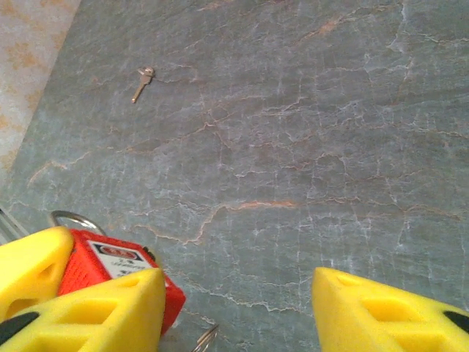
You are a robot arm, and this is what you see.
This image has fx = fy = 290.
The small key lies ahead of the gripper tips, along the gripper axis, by 33.1 cm.
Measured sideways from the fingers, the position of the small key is 12.0 cm left.
